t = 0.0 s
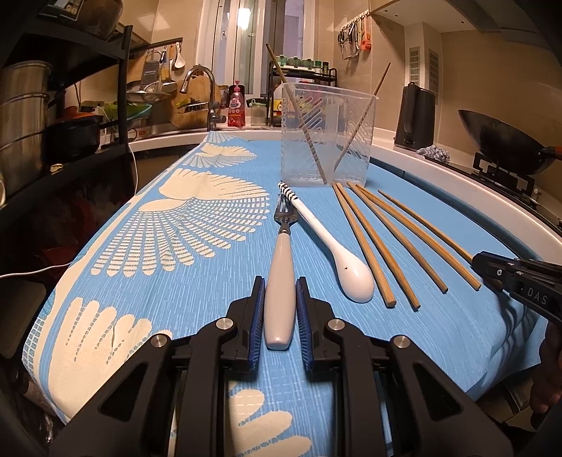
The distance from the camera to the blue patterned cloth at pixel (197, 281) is 13.2 centimeters.
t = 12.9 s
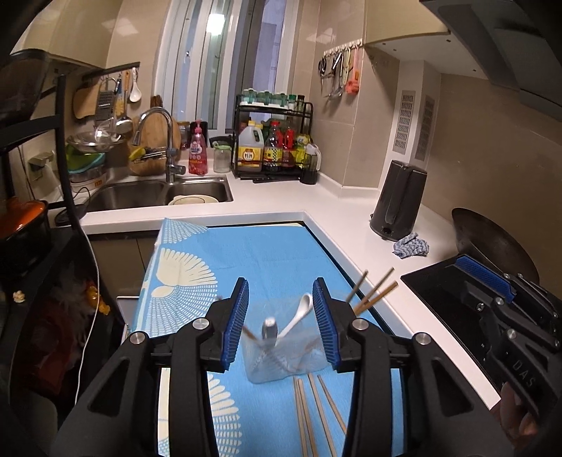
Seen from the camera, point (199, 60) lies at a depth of 87.6 centimeters.
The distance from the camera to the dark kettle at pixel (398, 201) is 55.7 centimeters.
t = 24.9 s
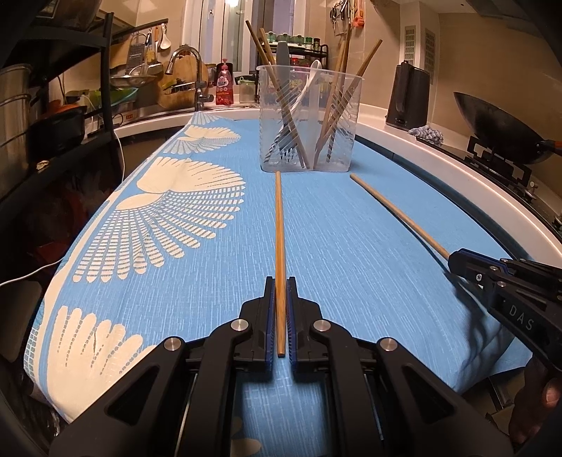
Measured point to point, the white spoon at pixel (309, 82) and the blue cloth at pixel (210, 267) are 25.4 centimeters apart.
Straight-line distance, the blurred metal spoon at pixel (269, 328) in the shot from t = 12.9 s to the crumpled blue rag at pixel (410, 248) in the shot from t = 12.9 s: 54.4 centimeters.
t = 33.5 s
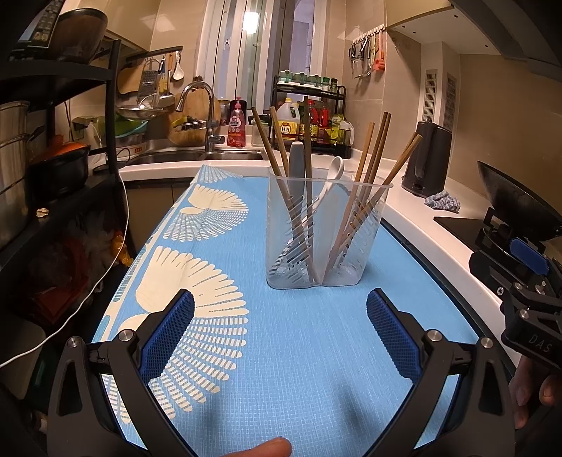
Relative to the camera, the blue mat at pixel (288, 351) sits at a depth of 20.1 centimeters.
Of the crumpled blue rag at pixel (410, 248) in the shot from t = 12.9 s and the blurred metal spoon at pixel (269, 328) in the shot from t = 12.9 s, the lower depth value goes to the blurred metal spoon.
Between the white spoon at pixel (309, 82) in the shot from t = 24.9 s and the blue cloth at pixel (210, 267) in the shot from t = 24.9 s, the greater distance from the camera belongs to the white spoon.
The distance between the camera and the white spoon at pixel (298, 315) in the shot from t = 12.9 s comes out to 24.5 centimeters.
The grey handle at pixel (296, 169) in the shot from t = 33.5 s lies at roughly 21.2 centimeters from the camera.
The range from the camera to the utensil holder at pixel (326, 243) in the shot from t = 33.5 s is 26.4 centimeters.
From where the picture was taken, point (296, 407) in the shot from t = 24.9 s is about 7.5 centimeters away.
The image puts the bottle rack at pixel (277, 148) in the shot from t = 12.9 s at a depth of 102.6 centimeters.
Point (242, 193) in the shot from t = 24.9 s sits 24.3 centimeters from the camera.
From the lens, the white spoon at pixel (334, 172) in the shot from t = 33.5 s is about 25.0 centimeters away.
